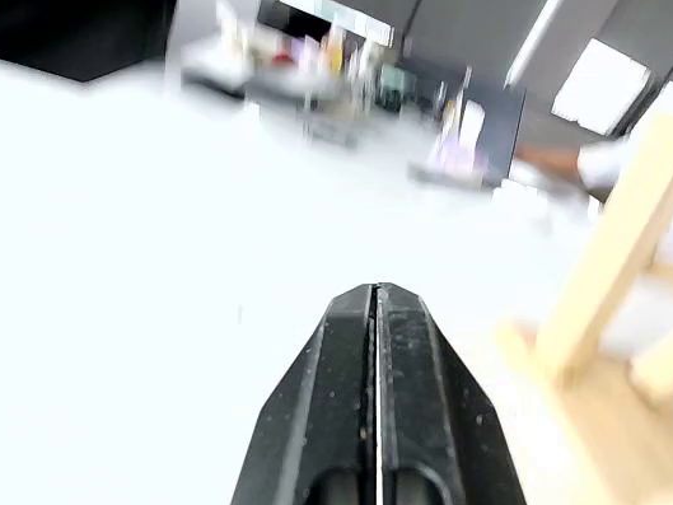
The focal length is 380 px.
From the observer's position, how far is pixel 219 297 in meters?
0.26

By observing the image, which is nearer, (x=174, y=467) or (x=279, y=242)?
(x=174, y=467)

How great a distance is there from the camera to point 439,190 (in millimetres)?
657

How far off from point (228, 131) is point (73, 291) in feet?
1.21

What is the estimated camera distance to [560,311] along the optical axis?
0.26 meters

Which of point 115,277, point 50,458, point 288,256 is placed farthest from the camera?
point 288,256

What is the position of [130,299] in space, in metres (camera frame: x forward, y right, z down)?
(0.238, -0.121, 0.028)

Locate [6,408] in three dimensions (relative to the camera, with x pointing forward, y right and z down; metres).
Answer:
(0.167, -0.136, 0.065)

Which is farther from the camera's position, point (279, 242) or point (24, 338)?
point (279, 242)

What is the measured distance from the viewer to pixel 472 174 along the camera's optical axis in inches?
32.70

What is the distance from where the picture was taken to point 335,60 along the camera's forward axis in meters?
1.10

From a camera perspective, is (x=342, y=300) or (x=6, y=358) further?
(x=6, y=358)

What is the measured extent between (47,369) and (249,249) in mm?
157

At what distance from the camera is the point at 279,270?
310 mm

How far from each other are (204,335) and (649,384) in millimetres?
345

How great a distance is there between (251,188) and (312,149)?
0.21 meters

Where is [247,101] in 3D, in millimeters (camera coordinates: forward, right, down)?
(713, -156, -268)

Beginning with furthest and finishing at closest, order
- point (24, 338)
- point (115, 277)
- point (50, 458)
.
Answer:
1. point (115, 277)
2. point (24, 338)
3. point (50, 458)

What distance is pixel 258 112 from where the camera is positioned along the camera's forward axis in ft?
2.21

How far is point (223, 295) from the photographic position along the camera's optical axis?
0.873 ft

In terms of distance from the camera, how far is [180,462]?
0.17 meters

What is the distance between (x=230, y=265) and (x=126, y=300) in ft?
0.25

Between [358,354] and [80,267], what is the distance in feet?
0.79
